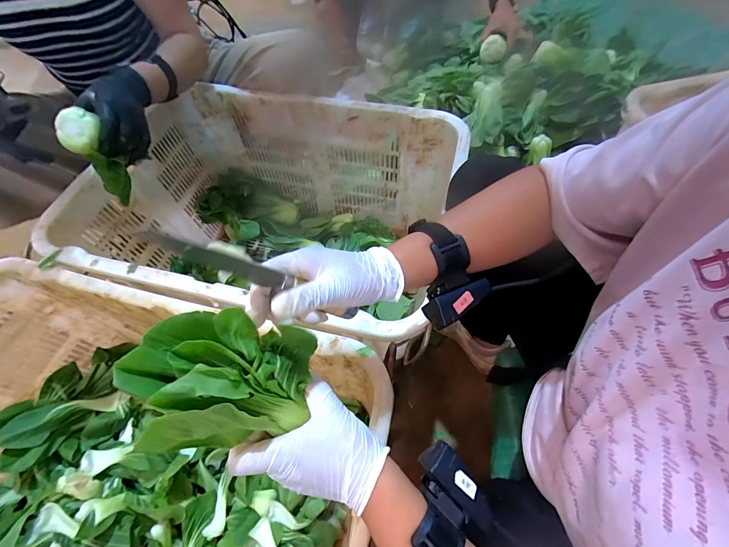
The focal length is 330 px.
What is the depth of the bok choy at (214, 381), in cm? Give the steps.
Edges: (113, 377), (310, 377)
Actual span ≈ 15.7 cm
Span in pixels = 310 − 113 = 197 px
Depth = focal length × actual span ÷ span in pixels = 330 × 15.7 ÷ 197 = 26.3 cm
